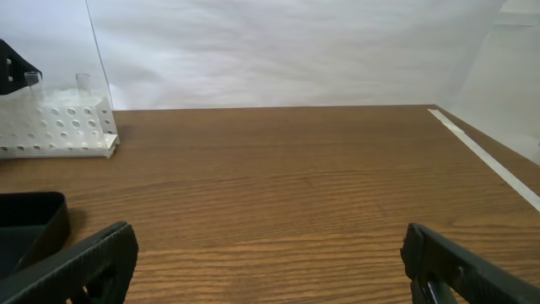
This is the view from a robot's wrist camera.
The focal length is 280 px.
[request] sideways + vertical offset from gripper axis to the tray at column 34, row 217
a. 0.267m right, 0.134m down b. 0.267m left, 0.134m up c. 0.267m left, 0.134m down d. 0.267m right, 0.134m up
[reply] c.
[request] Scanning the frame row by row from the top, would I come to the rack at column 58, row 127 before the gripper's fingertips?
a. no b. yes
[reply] b.
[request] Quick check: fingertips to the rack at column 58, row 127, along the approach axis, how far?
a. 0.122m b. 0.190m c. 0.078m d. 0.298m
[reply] d.
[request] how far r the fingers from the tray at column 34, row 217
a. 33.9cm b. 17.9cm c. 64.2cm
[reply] a.
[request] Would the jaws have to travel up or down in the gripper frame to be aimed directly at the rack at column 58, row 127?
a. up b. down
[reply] b.
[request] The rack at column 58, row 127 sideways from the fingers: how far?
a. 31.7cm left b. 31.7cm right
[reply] a.
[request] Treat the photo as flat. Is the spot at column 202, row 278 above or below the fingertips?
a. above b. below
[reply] b.
